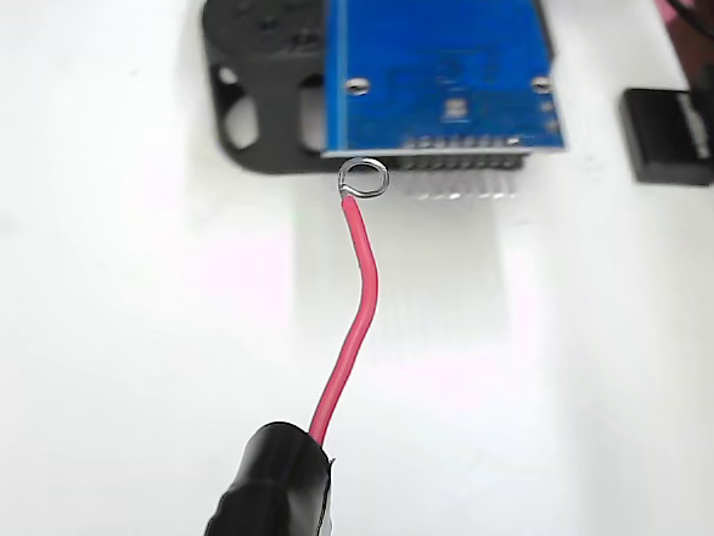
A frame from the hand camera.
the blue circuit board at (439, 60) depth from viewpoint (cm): 32.8
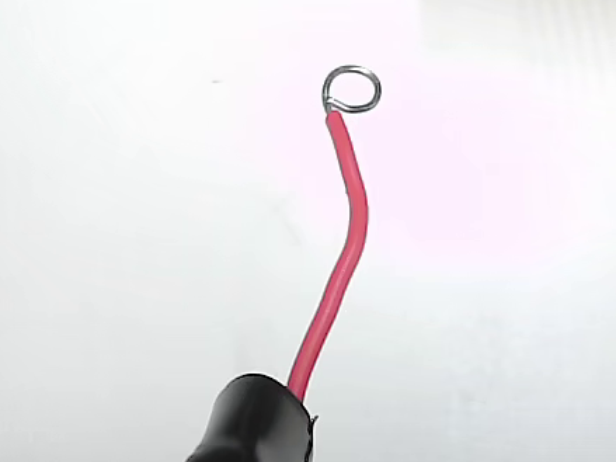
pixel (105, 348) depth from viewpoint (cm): 23.9
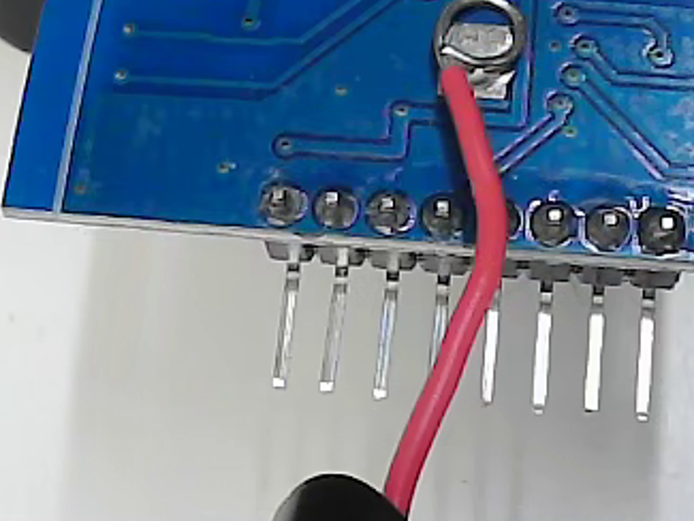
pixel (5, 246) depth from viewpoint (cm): 22.9
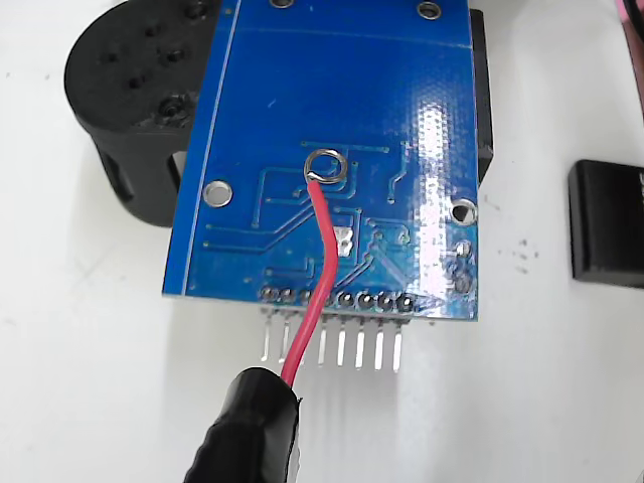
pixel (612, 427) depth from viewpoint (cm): 24.4
